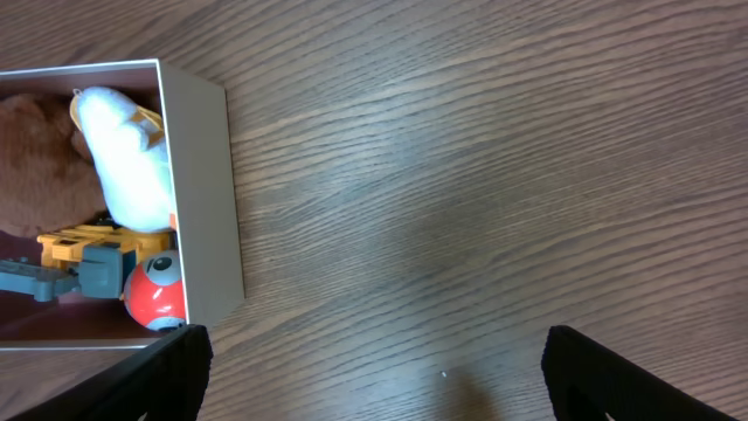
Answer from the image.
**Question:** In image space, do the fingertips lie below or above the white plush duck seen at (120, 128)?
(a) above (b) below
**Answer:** b

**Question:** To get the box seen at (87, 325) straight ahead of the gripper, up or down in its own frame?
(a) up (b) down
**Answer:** b

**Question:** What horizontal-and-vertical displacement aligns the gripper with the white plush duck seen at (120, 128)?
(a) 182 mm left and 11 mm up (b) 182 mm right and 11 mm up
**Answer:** a

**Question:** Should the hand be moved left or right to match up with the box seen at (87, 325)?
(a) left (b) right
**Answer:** a

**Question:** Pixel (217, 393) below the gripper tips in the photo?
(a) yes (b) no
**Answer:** a

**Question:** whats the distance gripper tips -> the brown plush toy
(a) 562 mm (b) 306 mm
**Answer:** b

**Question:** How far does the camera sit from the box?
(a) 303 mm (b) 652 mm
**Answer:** a

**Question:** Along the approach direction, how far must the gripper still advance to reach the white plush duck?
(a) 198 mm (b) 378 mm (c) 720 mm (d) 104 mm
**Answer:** a

